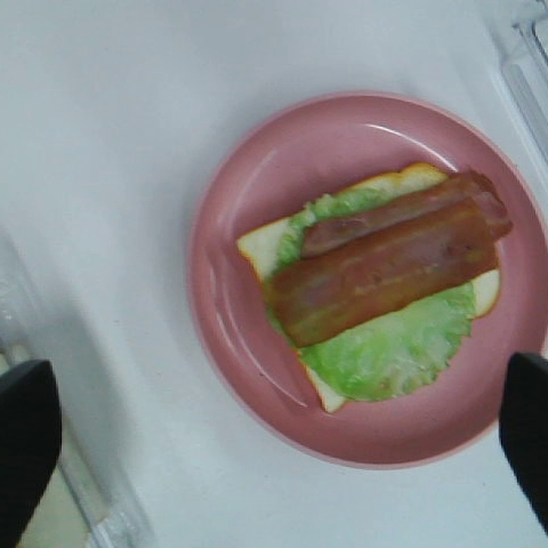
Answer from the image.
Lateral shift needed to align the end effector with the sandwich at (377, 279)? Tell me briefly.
2.2 inches right, roughly.
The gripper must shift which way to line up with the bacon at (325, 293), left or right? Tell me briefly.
right
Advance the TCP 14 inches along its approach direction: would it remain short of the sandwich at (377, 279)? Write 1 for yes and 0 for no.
0
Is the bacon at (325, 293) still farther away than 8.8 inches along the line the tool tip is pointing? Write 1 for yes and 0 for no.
0
